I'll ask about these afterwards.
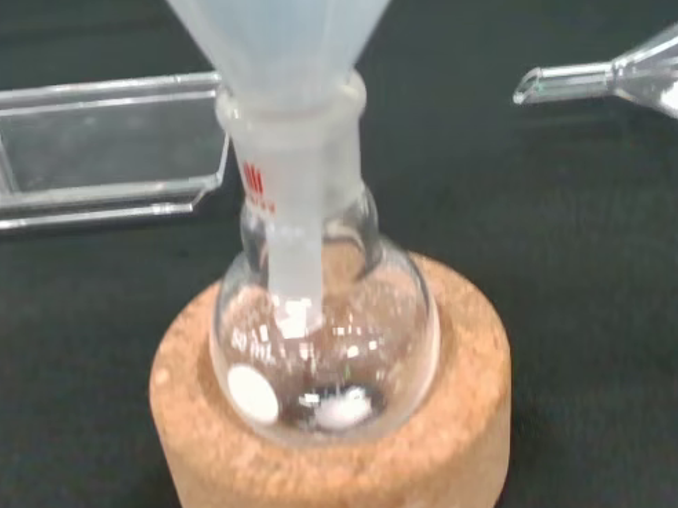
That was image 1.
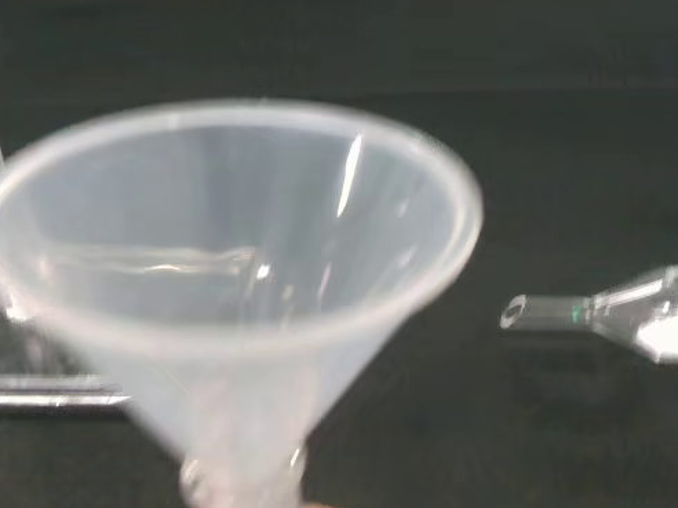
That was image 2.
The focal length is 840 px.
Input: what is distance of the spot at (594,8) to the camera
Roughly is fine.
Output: Approximately 709 millimetres.
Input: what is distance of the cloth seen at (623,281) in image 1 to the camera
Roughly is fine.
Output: It's roughly 241 millimetres from the lens.
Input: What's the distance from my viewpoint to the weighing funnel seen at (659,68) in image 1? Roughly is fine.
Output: The depth is 309 millimetres.
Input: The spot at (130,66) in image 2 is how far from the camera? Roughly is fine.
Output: 668 millimetres, roughly.
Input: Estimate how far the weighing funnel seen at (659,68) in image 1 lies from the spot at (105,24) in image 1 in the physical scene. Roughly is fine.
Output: Roughly 296 millimetres in a straight line.
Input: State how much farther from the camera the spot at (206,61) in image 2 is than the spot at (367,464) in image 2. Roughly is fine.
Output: 366 millimetres behind.
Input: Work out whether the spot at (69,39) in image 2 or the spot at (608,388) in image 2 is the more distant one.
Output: The spot at (69,39) in image 2 is farther.
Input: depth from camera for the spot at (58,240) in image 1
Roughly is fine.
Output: The spot at (58,240) in image 1 sits about 289 millimetres away.
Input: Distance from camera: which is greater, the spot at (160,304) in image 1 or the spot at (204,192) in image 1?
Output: The spot at (204,192) in image 1, I'd say.
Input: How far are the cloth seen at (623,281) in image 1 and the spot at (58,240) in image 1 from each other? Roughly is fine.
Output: About 184 millimetres.
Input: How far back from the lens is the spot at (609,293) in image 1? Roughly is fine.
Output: I'd say 238 millimetres.
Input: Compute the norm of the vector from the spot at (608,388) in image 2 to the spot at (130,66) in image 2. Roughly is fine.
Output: That's roughly 479 millimetres.
